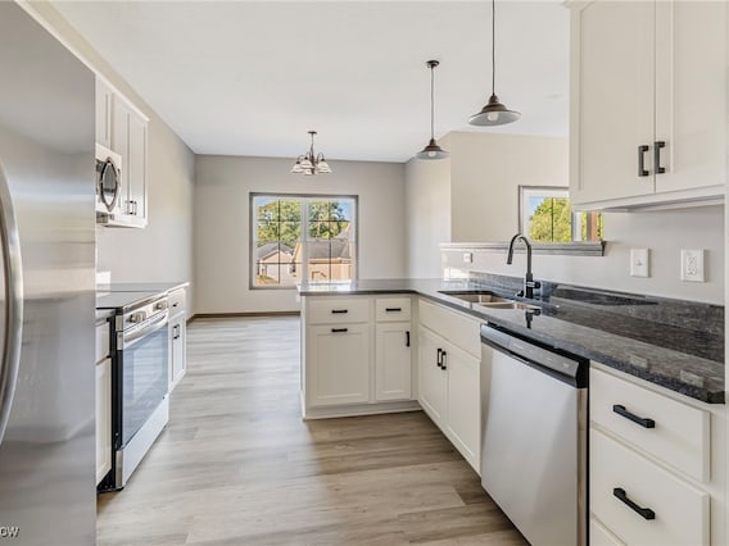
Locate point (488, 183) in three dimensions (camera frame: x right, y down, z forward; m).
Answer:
(1.65, -1.19, 5.50)

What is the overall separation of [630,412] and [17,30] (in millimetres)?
1761

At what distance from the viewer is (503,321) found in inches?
68.7

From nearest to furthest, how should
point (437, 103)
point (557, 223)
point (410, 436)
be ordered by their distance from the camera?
point (410, 436) < point (437, 103) < point (557, 223)

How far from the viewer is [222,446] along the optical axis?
246 centimetres

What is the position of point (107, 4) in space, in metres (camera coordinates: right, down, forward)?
(-1.62, -1.69, 2.55)

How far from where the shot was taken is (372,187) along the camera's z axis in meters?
7.38

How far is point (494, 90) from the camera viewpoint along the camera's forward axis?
153 inches

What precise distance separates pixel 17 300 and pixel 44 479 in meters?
0.52

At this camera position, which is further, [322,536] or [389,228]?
[389,228]

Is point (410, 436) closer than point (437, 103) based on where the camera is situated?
Yes

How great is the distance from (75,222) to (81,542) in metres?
0.92

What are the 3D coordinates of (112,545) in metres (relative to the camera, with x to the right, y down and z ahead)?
(-1.01, 1.09, 1.63)

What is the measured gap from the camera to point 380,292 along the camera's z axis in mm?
2895

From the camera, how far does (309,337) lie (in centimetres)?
280

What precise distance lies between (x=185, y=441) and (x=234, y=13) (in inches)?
108

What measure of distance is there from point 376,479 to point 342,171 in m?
5.88

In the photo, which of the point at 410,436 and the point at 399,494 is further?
the point at 410,436

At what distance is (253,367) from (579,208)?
10.7ft

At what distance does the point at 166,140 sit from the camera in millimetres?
5082

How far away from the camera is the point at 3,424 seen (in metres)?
0.79

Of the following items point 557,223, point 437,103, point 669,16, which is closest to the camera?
point 669,16

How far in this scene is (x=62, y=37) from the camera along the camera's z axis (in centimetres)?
264
